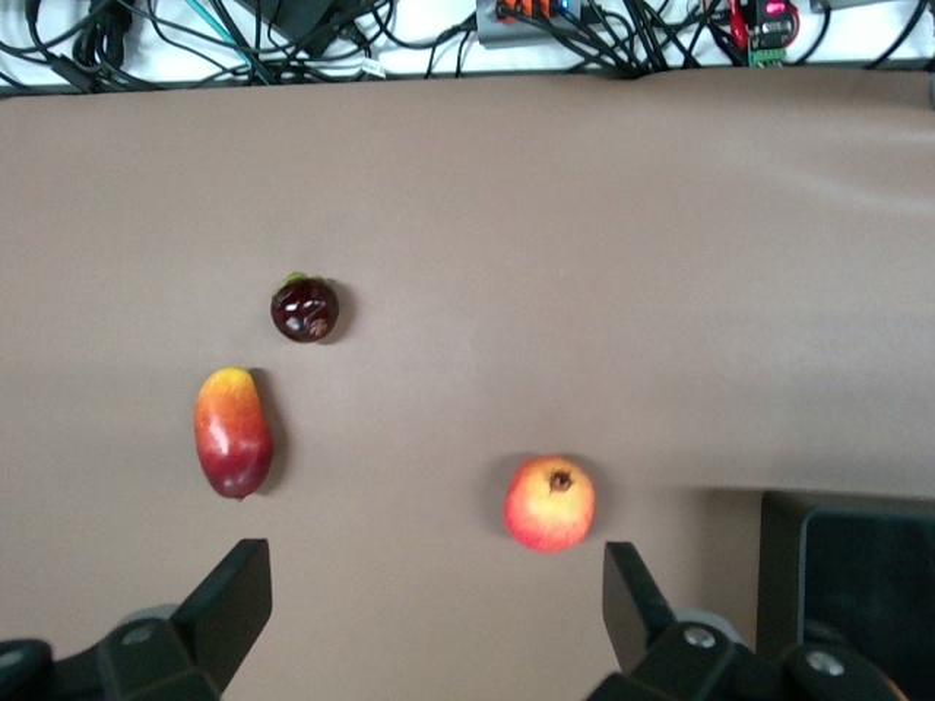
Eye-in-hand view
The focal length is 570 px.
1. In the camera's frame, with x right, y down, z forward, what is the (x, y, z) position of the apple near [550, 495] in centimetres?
(6.1, 10.9, 44.5)
